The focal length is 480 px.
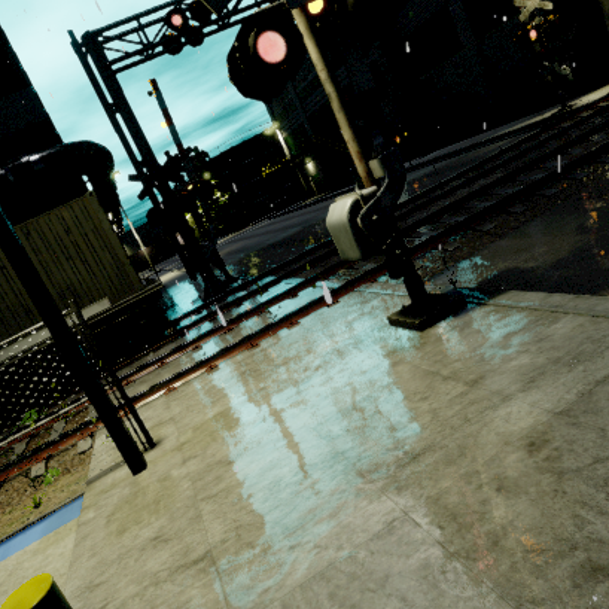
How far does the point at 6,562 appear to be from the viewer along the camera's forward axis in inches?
188

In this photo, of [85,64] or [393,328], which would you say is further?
[85,64]

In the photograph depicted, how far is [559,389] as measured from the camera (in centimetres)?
368

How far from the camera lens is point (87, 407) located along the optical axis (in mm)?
9379

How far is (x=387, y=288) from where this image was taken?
312 inches

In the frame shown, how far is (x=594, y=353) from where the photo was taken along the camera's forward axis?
3927mm

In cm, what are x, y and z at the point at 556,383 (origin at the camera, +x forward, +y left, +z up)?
(376, -183, -59)

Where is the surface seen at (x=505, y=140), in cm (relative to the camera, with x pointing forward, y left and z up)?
(2401, -938, 779)

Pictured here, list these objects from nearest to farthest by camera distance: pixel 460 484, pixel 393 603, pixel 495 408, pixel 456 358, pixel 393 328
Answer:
pixel 393 603
pixel 460 484
pixel 495 408
pixel 456 358
pixel 393 328

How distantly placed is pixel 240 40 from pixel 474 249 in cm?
550

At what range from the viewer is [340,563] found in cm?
290

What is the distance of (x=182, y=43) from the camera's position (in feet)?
49.5

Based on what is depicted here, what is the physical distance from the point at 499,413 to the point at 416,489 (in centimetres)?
91

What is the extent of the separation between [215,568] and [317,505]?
0.84m

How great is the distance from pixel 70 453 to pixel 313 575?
564 centimetres

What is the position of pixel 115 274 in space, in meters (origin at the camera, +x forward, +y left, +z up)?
(11.25, 4.69, 0.73)

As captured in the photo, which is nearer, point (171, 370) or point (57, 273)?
point (171, 370)

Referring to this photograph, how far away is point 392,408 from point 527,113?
2926 cm

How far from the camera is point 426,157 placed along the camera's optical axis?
113ft

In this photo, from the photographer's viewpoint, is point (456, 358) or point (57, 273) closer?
point (456, 358)

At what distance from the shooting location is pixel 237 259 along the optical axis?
93.7 ft

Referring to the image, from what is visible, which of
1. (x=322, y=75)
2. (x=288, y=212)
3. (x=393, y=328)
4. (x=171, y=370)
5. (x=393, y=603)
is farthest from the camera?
(x=288, y=212)

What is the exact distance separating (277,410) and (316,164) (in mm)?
51636
